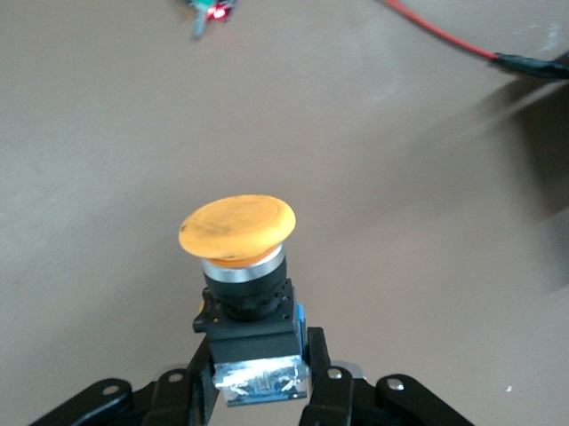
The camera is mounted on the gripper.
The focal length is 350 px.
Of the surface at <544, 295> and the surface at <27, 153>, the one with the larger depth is the surface at <544, 295>.
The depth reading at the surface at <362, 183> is 0.266 metres.
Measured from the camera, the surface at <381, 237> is 0.280 metres away.
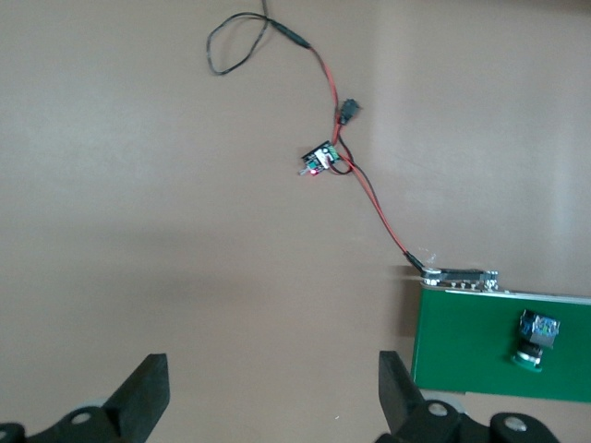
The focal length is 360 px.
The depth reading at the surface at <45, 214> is 0.574 metres.
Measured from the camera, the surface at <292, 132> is 0.556 metres away.
